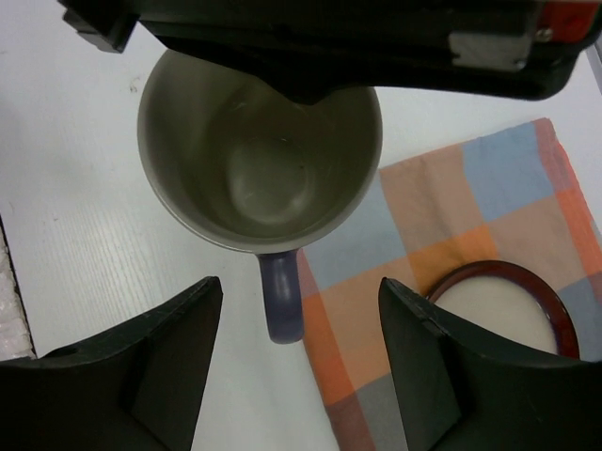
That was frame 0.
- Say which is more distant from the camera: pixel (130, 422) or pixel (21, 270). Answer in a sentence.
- Pixel (21, 270) is deeper.
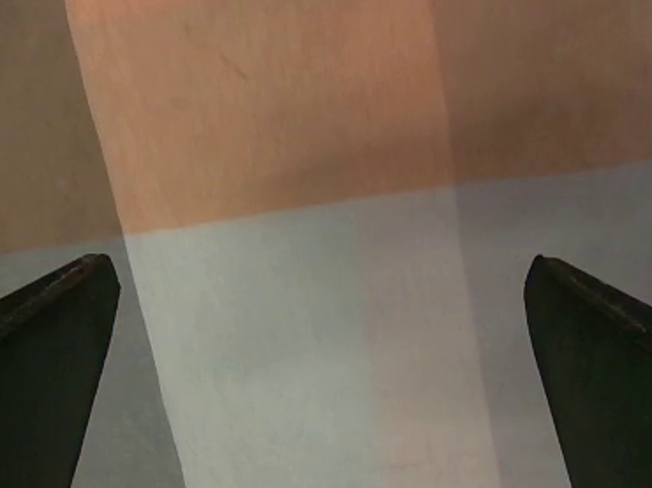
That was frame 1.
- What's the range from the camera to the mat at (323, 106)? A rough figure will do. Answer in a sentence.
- I'd say 20 centimeters.
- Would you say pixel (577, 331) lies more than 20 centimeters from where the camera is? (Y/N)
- N
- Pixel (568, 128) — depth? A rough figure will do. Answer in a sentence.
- It's 19 centimeters away.
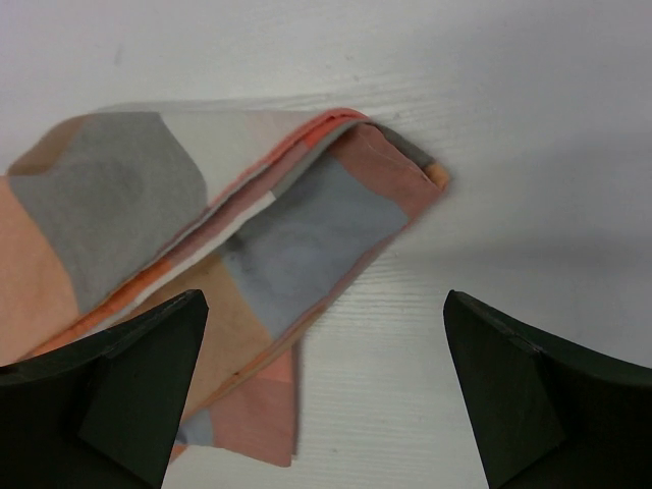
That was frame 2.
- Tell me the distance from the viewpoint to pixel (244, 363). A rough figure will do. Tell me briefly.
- Somewhere near 25 centimeters.
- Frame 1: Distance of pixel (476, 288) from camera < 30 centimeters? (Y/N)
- Y
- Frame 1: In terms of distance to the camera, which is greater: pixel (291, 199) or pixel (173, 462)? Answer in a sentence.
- Pixel (173, 462) is further away.
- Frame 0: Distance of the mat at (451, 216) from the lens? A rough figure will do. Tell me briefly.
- Roughly 41 centimeters from the viewpoint.
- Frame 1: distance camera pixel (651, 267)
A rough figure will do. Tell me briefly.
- Roughly 20 centimeters.
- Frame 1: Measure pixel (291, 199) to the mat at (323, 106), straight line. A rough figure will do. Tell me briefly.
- Just about 3 centimeters.
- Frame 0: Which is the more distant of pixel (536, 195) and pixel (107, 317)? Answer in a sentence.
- The more distant is pixel (536, 195).
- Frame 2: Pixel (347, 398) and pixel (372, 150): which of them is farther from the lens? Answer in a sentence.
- Pixel (347, 398) sits farther back.
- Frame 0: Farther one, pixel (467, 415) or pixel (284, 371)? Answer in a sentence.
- Pixel (284, 371) is further away.
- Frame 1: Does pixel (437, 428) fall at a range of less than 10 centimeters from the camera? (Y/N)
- N
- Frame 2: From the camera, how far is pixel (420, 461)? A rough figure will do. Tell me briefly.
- About 24 centimeters.
